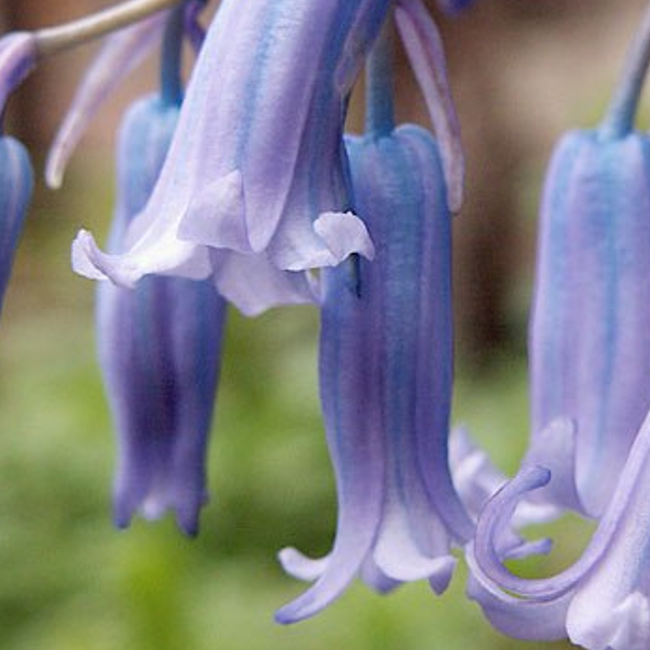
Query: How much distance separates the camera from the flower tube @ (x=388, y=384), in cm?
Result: 9.1 cm
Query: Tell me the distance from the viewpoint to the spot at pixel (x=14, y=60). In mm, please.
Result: 89 mm
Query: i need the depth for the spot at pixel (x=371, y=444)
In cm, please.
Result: 9.2 cm
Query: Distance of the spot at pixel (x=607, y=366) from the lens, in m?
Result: 0.096 m
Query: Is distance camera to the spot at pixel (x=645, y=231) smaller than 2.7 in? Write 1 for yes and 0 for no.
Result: 0
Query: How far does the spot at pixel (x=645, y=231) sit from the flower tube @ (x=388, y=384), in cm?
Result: 1.3 cm
